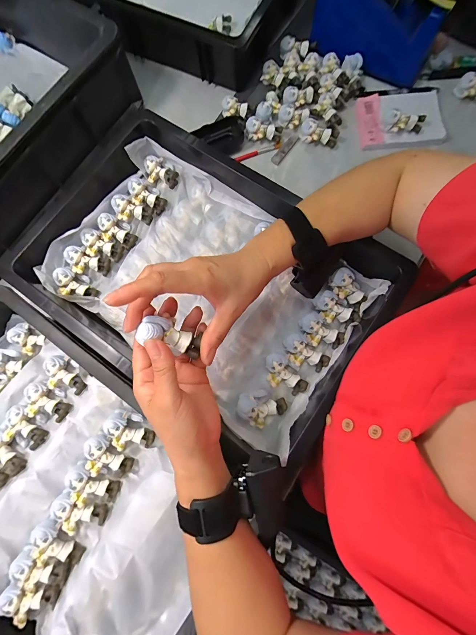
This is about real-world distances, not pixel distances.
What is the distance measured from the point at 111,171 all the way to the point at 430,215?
17.23 inches

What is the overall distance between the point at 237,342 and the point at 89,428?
0.22 metres

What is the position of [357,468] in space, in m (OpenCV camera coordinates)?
(0.103, 0.130, 0.240)

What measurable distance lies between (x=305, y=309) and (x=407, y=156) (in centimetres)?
20.7

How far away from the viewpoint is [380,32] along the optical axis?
413 mm

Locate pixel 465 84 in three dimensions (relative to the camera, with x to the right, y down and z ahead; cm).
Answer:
(34.9, -35.8, 42.9)

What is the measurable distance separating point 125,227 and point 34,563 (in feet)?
1.45

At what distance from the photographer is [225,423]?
1.135 feet

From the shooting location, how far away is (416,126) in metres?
0.43

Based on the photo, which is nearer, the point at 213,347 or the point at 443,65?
the point at 213,347

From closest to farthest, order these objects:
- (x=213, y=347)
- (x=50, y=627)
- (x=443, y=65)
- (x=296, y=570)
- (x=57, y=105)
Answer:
(x=213, y=347)
(x=50, y=627)
(x=57, y=105)
(x=443, y=65)
(x=296, y=570)

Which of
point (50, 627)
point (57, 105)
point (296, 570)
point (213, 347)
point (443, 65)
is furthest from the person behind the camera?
point (296, 570)

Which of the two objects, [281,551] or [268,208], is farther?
[281,551]

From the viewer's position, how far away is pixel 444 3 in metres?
0.36

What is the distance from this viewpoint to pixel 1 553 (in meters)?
0.33

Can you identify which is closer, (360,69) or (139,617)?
(139,617)

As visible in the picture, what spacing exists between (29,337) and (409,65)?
28.25 inches

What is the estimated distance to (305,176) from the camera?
46.7 cm

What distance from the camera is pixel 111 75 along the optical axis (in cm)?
43.0

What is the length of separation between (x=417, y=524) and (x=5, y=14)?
0.94 m

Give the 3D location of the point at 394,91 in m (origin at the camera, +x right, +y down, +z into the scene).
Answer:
(0.252, -0.364, 0.449)

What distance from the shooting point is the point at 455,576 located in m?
0.16

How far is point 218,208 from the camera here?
442 mm
